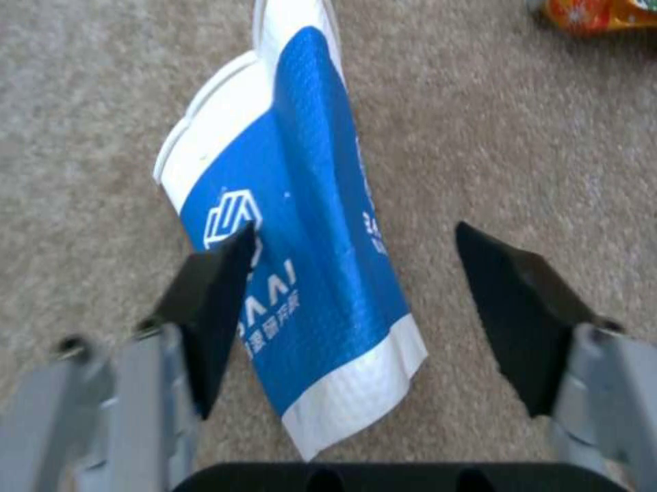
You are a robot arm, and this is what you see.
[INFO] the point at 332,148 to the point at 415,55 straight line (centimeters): 12.0
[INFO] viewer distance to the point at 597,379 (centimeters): 7.3
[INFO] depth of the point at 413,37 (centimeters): 21.3
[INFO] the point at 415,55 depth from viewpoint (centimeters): 21.0
